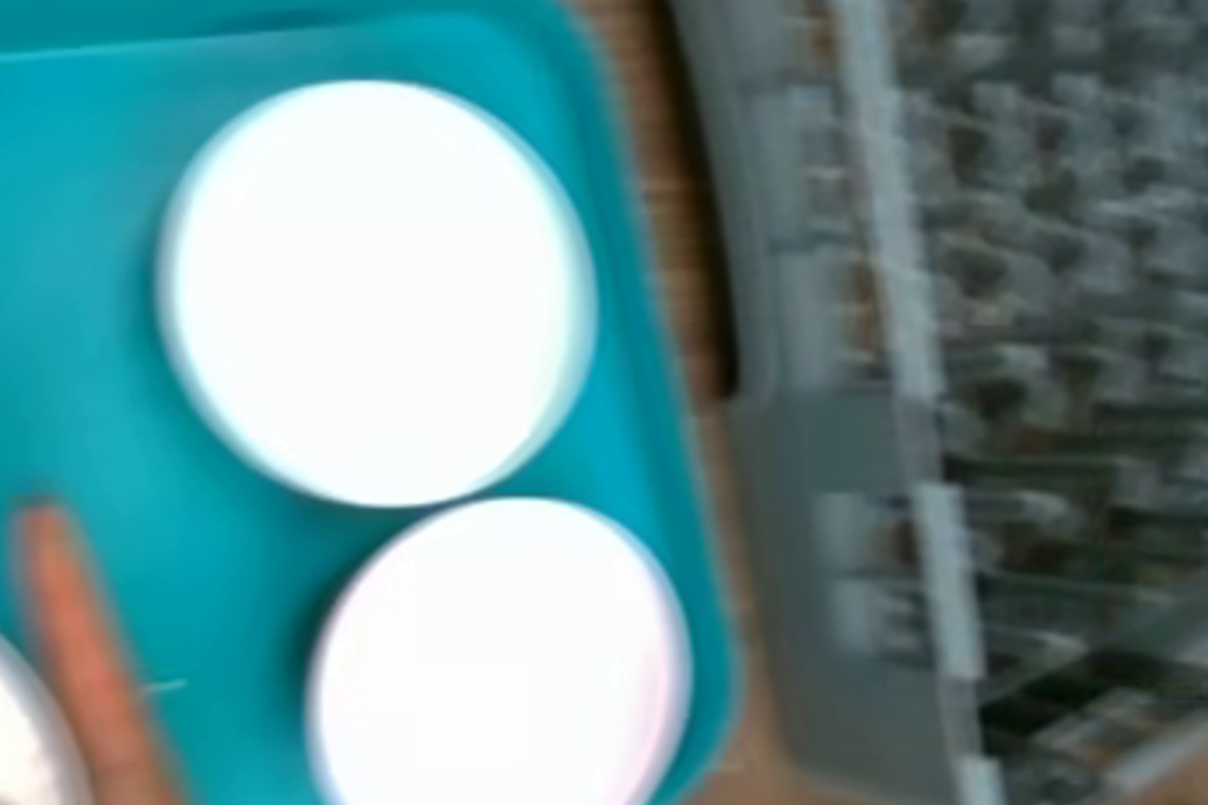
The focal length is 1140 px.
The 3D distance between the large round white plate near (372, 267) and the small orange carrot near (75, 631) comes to 5.2 inches.
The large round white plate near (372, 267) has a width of 4.9 inches.
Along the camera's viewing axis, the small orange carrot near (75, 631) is 12.3 inches out.
